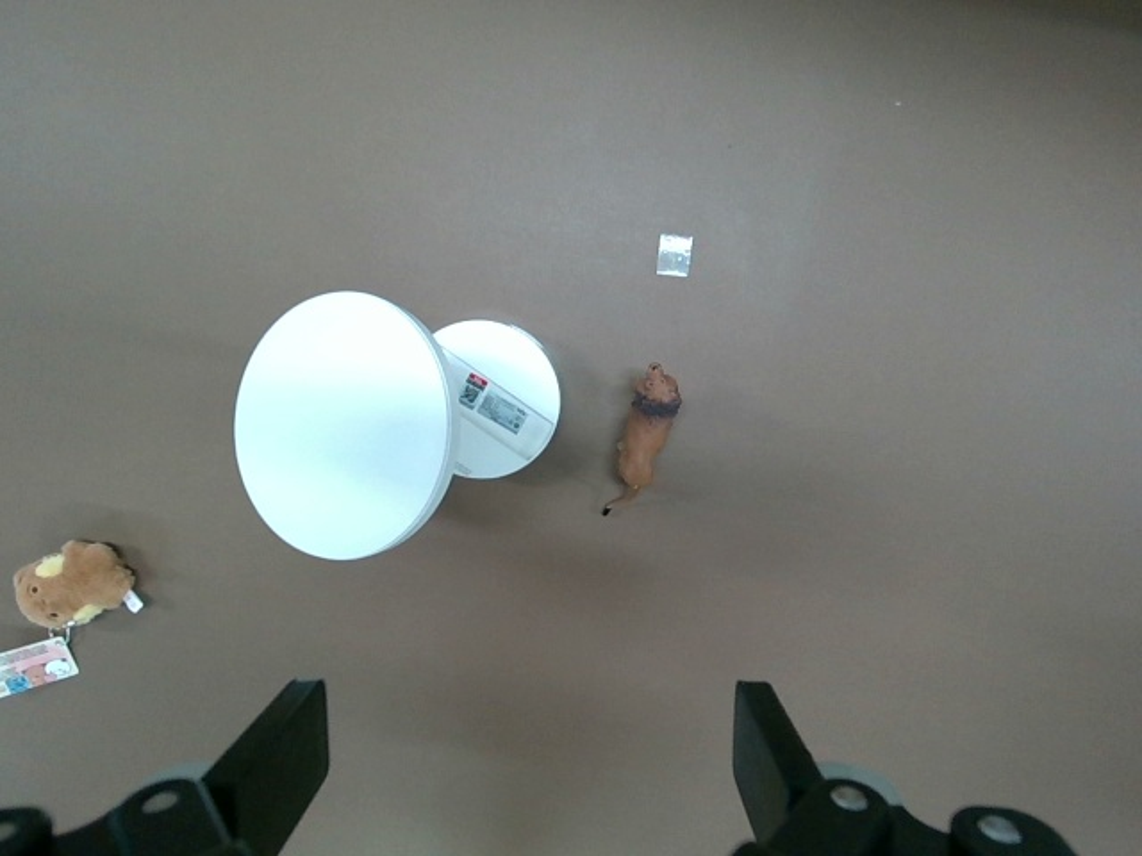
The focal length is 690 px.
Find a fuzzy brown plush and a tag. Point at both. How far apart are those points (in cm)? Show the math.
Fuzzy brown plush: pixel (81, 580), depth ≈ 54.2 cm
Tag: pixel (38, 664), depth ≈ 58.0 cm
Offset across the image ≈ 10.1 cm
Depth offset = 58.0 - 54.2 = 3.8 cm
Distance = √(offset across the image² + depth offset²) = √(10.1² + 3.8²) = 10.8 cm
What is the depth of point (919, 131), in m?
0.502
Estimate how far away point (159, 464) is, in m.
0.551
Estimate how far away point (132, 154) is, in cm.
51.0
